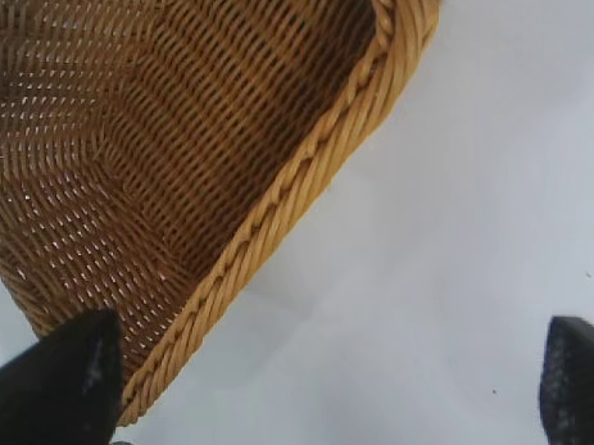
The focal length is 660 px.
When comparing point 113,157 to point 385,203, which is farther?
point 113,157

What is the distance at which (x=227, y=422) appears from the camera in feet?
1.269

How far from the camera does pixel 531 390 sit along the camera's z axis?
0.272 metres

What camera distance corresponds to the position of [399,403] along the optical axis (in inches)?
12.34

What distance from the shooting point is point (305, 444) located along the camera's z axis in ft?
1.164

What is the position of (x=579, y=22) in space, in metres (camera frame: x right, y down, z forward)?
(0.101, -0.071, 0.228)

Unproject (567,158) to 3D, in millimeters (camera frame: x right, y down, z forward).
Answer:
(101, -24, 241)

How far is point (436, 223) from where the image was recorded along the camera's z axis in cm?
27.9

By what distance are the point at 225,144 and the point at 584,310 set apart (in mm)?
184

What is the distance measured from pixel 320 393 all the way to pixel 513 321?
11.5 centimetres

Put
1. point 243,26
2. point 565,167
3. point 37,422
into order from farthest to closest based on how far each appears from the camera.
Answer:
point 243,26
point 565,167
point 37,422

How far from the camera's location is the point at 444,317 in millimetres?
288

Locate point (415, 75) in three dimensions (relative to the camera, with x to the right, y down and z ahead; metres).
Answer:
(0.049, -0.061, 0.269)

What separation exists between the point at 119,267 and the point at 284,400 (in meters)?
0.113

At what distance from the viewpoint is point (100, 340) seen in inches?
4.43

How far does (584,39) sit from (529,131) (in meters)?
0.038

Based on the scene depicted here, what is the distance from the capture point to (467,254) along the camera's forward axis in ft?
0.900

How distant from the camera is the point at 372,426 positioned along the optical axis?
1.068 ft

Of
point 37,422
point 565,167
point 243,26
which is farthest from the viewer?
point 243,26

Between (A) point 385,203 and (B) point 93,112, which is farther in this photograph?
(B) point 93,112

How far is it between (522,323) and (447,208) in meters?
0.056

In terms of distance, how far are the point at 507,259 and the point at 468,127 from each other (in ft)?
0.183
